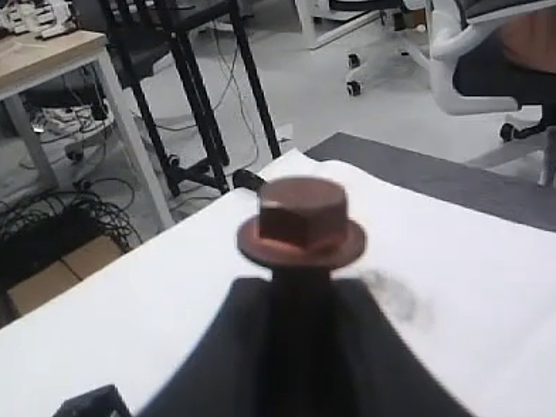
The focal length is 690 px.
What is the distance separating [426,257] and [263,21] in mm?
3752

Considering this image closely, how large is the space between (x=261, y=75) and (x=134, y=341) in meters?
2.859

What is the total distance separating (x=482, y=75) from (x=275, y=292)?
65.80 inches

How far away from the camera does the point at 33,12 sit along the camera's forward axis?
6.219 feet

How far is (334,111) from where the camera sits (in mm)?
2761

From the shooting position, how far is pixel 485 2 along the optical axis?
4.919ft

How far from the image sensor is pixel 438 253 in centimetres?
61.2

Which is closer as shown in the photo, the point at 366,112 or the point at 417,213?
the point at 417,213

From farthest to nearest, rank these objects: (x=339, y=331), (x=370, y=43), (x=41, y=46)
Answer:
(x=370, y=43), (x=41, y=46), (x=339, y=331)

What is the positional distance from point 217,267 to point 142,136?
199.7 centimetres

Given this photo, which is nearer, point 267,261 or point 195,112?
point 267,261

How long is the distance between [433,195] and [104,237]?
4.561ft

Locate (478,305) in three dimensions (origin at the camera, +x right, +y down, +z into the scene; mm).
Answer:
(155, 74, 543)

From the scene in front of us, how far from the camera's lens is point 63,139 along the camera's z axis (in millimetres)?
3099

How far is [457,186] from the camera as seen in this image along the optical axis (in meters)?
0.702

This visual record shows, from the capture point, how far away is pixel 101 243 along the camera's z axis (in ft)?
6.263

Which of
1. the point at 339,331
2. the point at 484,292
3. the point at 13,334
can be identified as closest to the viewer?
the point at 339,331

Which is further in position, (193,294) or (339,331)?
(193,294)

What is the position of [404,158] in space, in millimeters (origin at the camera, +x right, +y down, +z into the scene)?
(145, -57, 785)

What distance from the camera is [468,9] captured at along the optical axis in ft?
5.035

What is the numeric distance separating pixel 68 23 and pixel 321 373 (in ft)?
6.410

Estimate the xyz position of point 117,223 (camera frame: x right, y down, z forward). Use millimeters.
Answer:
(-458, 40, 2011)

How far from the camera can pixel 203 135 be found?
2.283 m
